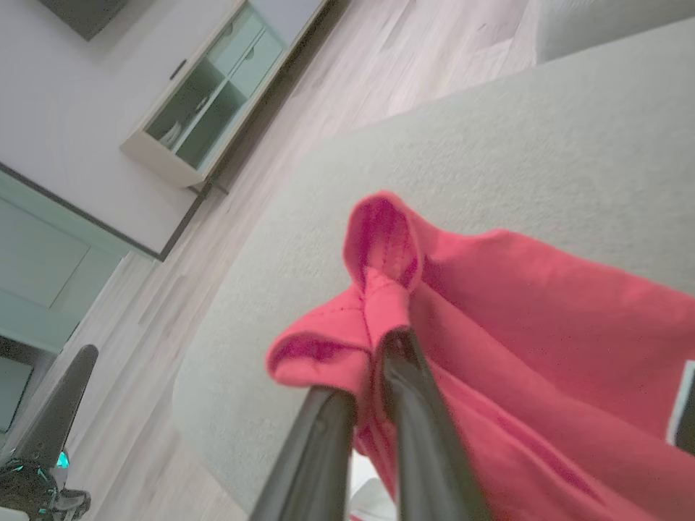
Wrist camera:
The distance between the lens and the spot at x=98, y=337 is 7.3 ft.
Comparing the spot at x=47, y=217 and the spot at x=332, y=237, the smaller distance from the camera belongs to the spot at x=332, y=237.
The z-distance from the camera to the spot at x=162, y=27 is 7.0 ft.
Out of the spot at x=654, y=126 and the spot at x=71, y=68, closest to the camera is the spot at x=654, y=126.
